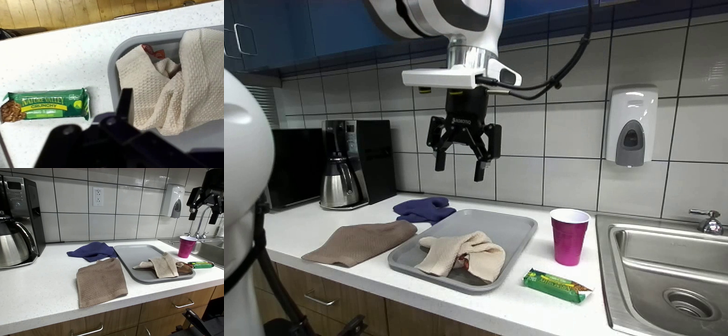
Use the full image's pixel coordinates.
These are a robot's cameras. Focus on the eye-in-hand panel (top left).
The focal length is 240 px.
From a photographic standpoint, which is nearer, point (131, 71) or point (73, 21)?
point (131, 71)

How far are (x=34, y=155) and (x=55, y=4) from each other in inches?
36.94

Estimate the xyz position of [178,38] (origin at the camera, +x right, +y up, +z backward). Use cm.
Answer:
(10.3, 7.1, -36.2)

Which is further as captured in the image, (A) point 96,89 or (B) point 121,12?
(B) point 121,12

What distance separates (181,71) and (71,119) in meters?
0.201

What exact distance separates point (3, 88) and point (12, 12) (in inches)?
37.53

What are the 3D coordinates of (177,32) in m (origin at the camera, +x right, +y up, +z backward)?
(0.101, 0.080, -0.360)

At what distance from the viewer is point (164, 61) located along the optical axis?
0.332 meters

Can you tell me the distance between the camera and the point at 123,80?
37.3 centimetres

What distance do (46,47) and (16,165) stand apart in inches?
8.42

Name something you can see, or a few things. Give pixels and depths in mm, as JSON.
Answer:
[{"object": "cream cloth", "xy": [204, 78], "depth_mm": 329}]

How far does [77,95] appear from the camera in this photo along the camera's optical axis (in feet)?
1.283

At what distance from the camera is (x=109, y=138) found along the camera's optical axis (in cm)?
10.7

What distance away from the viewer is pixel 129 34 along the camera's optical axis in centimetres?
37.8

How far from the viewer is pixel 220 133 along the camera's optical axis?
425mm

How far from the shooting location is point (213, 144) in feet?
1.420

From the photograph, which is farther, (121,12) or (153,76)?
(121,12)

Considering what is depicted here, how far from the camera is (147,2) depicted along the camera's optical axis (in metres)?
1.201
